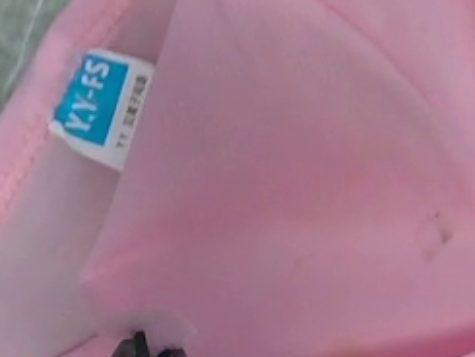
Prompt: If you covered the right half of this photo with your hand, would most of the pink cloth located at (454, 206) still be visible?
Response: No.

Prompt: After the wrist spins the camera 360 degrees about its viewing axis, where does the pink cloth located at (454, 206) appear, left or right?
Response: Right.

